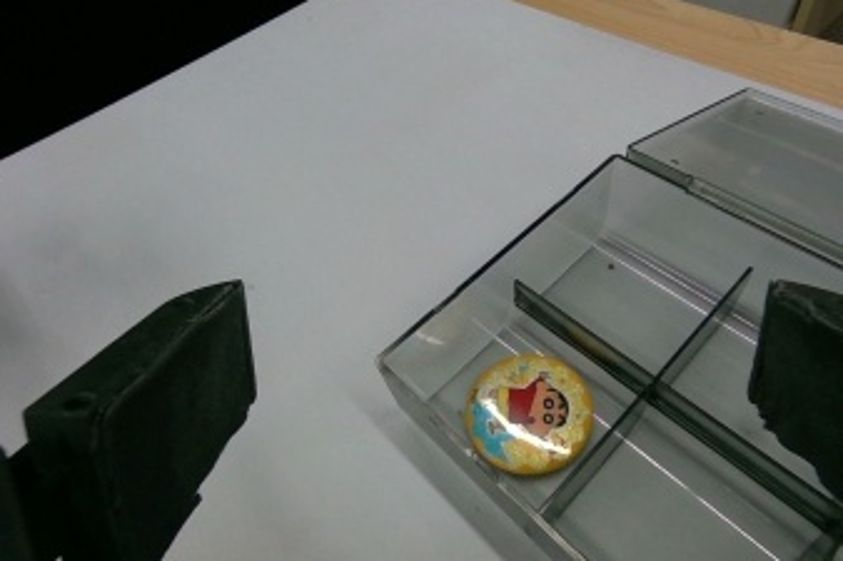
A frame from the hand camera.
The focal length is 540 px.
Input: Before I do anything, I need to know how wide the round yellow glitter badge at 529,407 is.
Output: About 0.044 metres.
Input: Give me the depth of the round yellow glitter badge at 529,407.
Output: About 0.189 metres.
